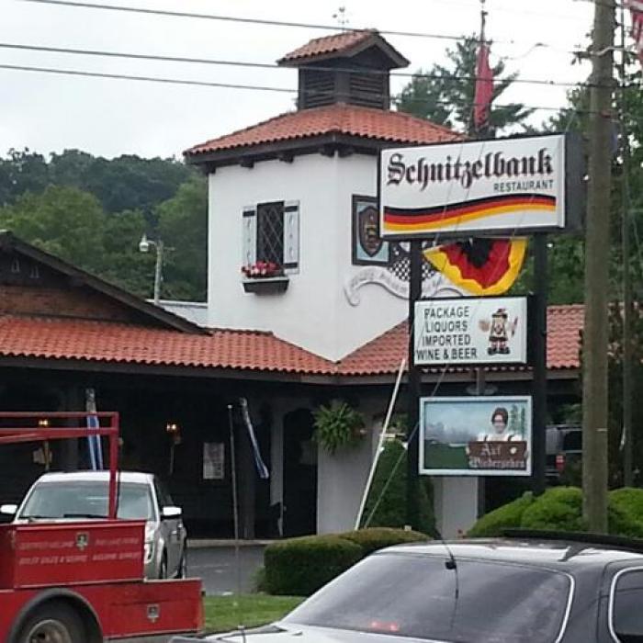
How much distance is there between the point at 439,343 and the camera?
25.8 meters

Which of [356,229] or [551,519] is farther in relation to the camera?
[356,229]

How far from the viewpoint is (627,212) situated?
103ft

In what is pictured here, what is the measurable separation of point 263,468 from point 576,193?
37.9 ft

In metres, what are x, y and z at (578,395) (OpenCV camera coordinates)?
(4.86, 1.40, 32.25)

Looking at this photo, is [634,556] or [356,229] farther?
[356,229]

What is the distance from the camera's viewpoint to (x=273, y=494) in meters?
36.4

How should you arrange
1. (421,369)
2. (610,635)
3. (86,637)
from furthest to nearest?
(421,369)
(86,637)
(610,635)

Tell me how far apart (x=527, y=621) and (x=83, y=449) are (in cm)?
2630

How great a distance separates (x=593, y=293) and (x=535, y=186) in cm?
752

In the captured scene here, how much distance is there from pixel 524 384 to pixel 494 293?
6.80m

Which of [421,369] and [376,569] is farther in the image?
[421,369]

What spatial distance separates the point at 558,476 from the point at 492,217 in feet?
35.2

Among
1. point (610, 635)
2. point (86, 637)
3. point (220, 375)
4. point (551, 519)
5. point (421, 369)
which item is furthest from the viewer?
point (220, 375)

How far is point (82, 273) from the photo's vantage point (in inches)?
1278

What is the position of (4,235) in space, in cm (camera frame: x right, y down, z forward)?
(-583, -158, 3133)

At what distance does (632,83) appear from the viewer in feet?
94.7

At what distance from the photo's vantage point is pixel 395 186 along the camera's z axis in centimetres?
2628

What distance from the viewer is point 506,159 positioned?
81.5 feet

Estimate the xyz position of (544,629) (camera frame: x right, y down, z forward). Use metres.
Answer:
(1.02, 1.41, 7.79)

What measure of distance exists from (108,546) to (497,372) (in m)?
19.3

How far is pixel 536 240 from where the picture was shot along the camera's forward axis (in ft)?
80.3

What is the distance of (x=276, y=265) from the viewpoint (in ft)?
121
